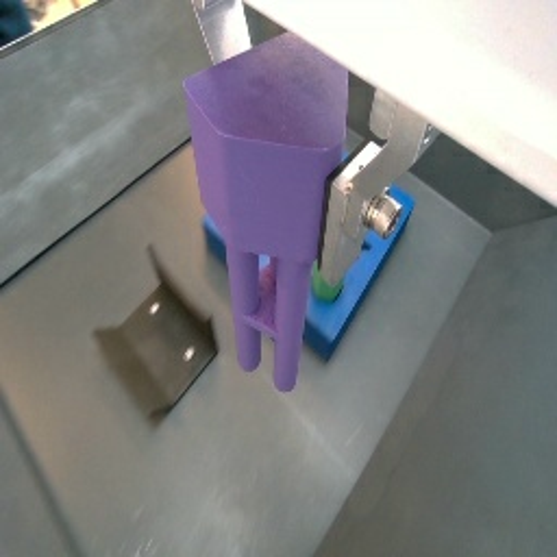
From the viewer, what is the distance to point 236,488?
38.8 cm

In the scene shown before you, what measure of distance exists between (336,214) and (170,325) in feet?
1.29

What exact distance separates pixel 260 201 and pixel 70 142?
53.9 cm

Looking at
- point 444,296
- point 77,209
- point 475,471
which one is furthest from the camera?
point 77,209

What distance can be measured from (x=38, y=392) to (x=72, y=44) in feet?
1.33

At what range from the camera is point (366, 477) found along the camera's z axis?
1.244ft

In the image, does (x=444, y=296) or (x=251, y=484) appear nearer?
(x=251, y=484)

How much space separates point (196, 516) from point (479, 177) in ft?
1.78

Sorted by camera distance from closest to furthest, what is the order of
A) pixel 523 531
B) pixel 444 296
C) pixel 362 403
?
1. pixel 523 531
2. pixel 362 403
3. pixel 444 296

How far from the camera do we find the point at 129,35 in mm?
578

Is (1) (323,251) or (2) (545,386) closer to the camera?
(1) (323,251)

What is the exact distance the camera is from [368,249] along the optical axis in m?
0.48

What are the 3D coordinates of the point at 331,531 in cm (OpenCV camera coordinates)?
(6.4, 20.3, 35.9)

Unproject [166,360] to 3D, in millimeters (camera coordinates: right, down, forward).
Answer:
(-139, 81, 445)

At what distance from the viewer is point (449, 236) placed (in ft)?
1.79

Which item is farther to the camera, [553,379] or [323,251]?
[553,379]

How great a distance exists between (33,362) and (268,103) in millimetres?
476

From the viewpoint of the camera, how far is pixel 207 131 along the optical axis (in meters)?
0.12

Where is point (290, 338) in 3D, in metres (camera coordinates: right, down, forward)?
(0.009, 0.023, 0.176)

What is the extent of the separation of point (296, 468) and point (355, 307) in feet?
0.56

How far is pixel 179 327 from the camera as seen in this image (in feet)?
1.53

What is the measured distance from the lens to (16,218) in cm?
50.1

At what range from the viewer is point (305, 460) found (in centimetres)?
40.1
